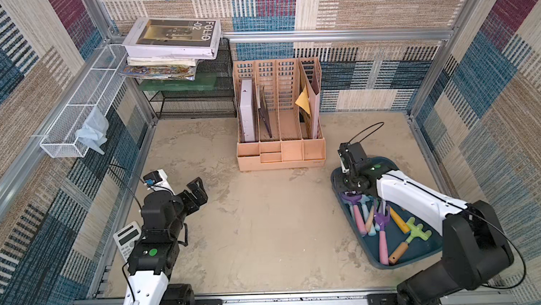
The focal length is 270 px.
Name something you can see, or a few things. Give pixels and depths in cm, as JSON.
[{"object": "crumpled plastic bag", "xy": [93, 134], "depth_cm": 67.3}, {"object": "black mesh shelf rack", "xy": [218, 102], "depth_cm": 122.8}, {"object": "white folio book", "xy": [148, 38], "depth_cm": 84.9}, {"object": "yellow paper folder", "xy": [302, 102], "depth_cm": 91.2}, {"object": "dark navy notebook", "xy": [261, 108], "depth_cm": 101.2}, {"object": "green folder on shelf", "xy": [202, 82], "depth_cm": 103.2}]
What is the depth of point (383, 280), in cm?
80.9
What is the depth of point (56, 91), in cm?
73.2
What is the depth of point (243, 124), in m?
1.043
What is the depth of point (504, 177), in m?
0.788
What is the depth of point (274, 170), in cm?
105.0
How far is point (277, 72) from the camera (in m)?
1.104
